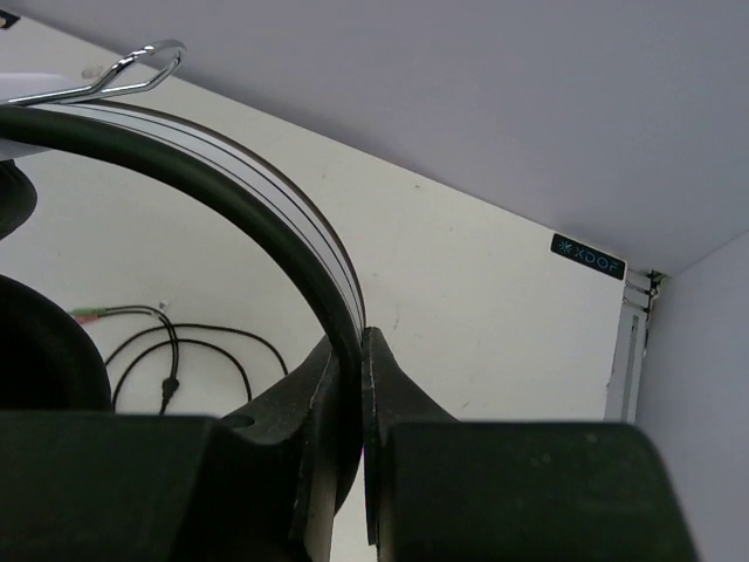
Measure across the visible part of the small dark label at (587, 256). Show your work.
Actual size ≈ 11.0 cm
Endpoints: (552, 242), (624, 271)
Size in pixels = √((624 - 552)² + (271 - 242)²) = 78 px
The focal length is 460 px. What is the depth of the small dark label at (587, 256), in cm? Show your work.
Depth = focal length · actual size / size in pixels = 460 · 11.0 / 78 = 64.9 cm
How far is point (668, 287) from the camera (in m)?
0.646
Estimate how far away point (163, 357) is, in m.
0.516
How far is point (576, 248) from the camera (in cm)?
65.7
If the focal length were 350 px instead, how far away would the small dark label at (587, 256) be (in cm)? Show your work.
Depth = focal length · actual size / size in pixels = 350 · 11.0 / 78 = 49.4 cm
